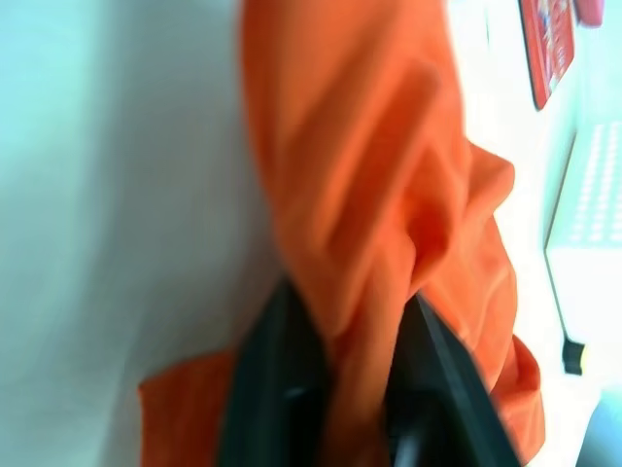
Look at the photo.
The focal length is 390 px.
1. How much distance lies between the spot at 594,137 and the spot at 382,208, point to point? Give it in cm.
49.5
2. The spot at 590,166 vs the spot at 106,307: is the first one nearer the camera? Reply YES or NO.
NO
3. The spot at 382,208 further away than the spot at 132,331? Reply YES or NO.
NO
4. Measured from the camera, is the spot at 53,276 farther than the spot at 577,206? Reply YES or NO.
NO
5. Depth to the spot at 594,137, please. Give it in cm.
43.1
